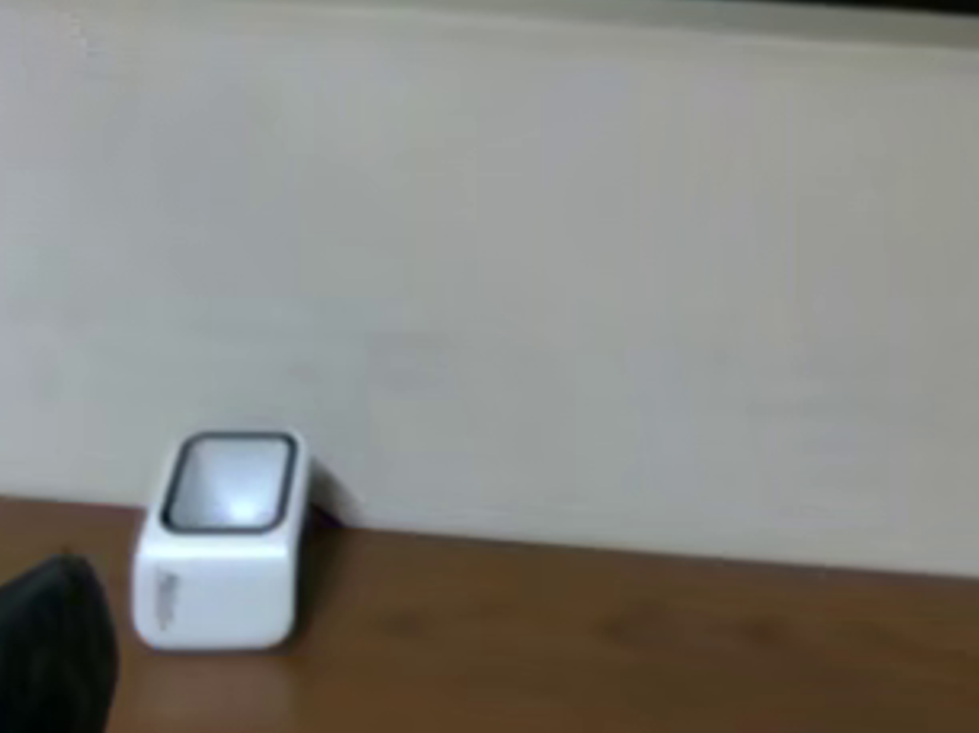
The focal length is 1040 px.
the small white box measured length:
130 mm
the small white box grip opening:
89 mm
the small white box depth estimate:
592 mm
